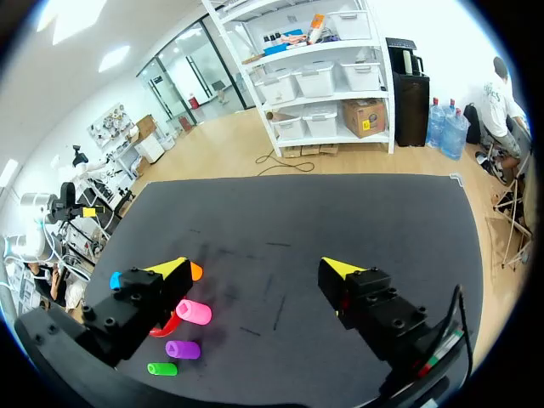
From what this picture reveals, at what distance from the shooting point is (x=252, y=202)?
1.349 feet

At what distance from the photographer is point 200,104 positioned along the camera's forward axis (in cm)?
367.2

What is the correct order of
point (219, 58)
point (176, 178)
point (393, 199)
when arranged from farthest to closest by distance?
point (219, 58) → point (176, 178) → point (393, 199)

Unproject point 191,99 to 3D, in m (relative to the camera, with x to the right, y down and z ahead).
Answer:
(-1.640, -2.349, 3.545)

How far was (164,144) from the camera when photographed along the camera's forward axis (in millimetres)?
3540

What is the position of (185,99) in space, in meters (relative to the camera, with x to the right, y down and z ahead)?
(-1.823, -2.384, 3.594)

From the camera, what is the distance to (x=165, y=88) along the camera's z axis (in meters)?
3.347

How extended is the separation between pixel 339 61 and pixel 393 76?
0.506m

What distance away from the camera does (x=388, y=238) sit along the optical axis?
234 mm

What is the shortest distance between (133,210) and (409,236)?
93.5 centimetres

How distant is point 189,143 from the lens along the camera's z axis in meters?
3.177

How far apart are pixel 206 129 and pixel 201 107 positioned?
2.822 ft

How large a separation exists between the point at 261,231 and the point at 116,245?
63.2cm

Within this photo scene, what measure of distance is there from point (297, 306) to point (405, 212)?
0.245m

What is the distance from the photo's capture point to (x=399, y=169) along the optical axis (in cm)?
108.0

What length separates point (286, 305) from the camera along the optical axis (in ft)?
0.772

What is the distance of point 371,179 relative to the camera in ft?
1.047

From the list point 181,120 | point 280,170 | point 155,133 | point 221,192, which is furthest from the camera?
point 181,120

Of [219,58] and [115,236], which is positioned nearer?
[115,236]

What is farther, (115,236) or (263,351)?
(115,236)

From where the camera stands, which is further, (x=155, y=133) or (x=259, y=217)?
(x=155, y=133)

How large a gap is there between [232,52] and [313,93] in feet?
2.468

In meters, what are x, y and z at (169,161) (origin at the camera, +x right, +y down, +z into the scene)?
(-1.710, -0.700, 3.000)
